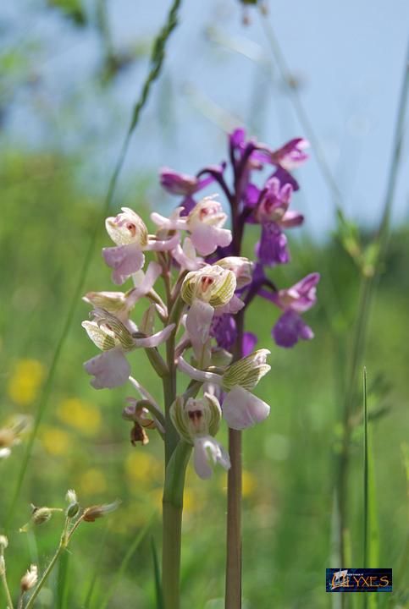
What is the true 3D distance from pixel 234,330 to pixel 184,241? Round it.
Answer:
Approx. 1in.
What distance is the pale pink orchid flower at 207,303 from the camera at? Round it.
Answer:
Approx. 8in.
Depth estimate for pixel 184,241, please. Round it.
Answer:
Approx. 8in.
What's the camera depth reading for pixel 179,440? Round it.
Answer:
Approx. 8in.
I'd like to know the distance between pixel 196,318 and pixel 179,440. Round it.
Answer:
Approx. 1in.
How far back from the lens is pixel 234,330? Round it.
Answer:
Approx. 9in.
Is pixel 196,318 out past 16in from the camera? Reply YES or NO.
Answer:
NO.
